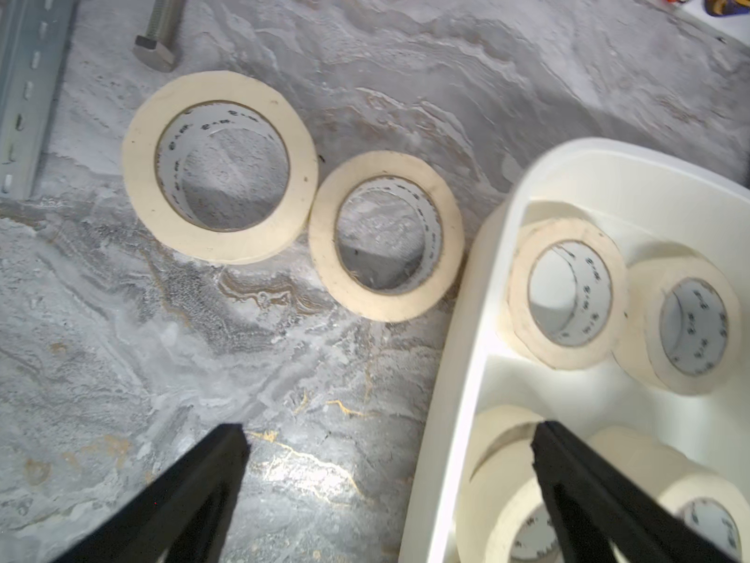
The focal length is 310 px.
In which vertical direction, as seen in the image, should the gripper move to get closer to the bolt?
Up
Is the bolt currently positioned right of the claw? Answer yes or no.
No
From the camera's perspective, does the hand sit right or left of the art tape roll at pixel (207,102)?
Right
